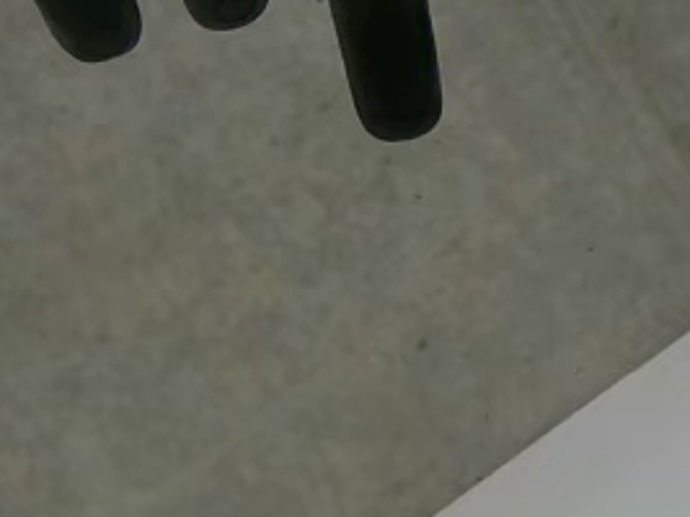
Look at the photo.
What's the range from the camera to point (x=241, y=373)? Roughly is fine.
67 centimetres
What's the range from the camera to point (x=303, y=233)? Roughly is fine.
67 centimetres
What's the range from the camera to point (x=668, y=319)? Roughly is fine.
68 centimetres
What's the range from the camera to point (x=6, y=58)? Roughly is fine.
66 centimetres
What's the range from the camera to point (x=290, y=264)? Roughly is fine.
67 centimetres
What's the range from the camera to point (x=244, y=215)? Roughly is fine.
67 centimetres
